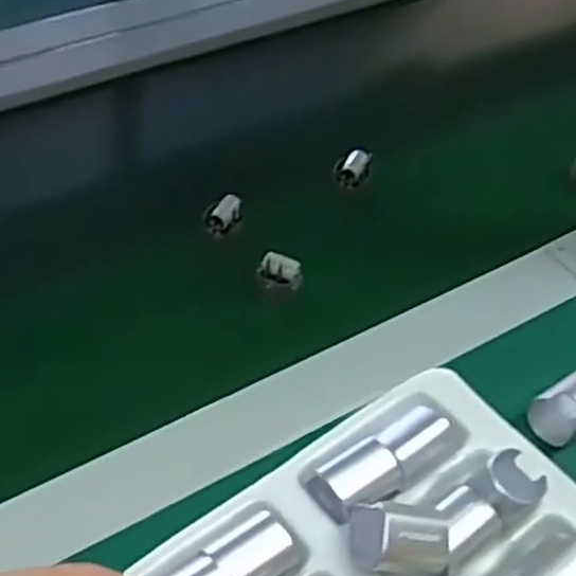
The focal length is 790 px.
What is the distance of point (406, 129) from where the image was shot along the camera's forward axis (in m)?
0.80

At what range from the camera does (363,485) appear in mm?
371

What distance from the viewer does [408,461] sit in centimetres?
38.7

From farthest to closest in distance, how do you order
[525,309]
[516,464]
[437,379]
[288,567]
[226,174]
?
[226,174] → [525,309] → [437,379] → [516,464] → [288,567]

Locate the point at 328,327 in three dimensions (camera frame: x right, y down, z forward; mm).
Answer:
(26, 27, 522)

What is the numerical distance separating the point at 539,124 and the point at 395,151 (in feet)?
0.45

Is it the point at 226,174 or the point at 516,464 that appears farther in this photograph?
the point at 226,174

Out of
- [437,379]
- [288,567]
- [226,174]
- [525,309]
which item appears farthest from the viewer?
[226,174]

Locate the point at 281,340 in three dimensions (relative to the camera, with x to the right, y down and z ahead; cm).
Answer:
(-0.5, 3.5, 52.1)

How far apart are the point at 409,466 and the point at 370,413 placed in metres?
0.04

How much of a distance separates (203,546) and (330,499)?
0.07m

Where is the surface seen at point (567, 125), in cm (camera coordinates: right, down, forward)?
(22.4, -13.0, 68.0)

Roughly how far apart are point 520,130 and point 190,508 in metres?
0.48

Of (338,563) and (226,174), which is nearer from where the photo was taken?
(338,563)

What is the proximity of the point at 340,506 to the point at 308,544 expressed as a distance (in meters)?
0.02

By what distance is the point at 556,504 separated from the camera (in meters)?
0.39

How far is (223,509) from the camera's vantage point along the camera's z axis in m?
0.37

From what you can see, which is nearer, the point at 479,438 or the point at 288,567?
the point at 288,567

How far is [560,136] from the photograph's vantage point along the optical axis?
677 millimetres

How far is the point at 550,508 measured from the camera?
0.39m

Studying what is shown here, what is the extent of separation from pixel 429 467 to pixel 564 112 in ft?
1.34

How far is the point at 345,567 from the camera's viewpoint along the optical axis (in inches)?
13.92

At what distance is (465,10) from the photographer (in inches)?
68.37
